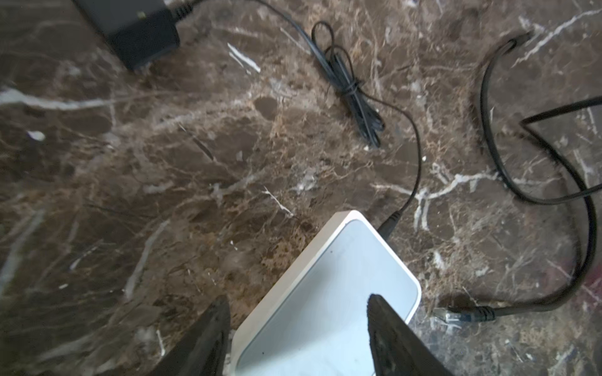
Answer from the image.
<question>Give me the depth of the spot at column 200, row 91. Measure in mm. Tell me briefly.</question>
<answer>134 millimeters or so.</answer>
<question>Give me the depth of the spot at column 424, row 240. Measure in mm. Tell me briefly.</question>
<answer>164 millimeters or so.</answer>
<question>Give me the depth of the spot at column 384, row 345. Measure in mm. Tell me briefly.</question>
<answer>79 millimeters or so.</answer>
<question>Give me the depth of the spot at column 455, row 95. Measure in mm. Tell me briefly.</question>
<answer>196 millimeters or so.</answer>
<question>Give me the depth of the spot at column 158, row 256. Measure in mm. Tell me briefly.</question>
<answer>116 millimeters or so.</answer>
<question>Give me the depth of the spot at column 244, row 198. Measure in mm. Tell me briefly.</question>
<answer>132 millimeters or so.</answer>
<question>how far the spot at column 455, row 95 from the spot at column 424, row 240
Measure in mm. Tell me briefly.</question>
<answer>About 133 millimeters, straight-line.</answer>
<question>The spot at column 208, row 246 is less than 60 millimeters from camera, true? Write 1 for yes and 0 for no.</question>
<answer>0</answer>
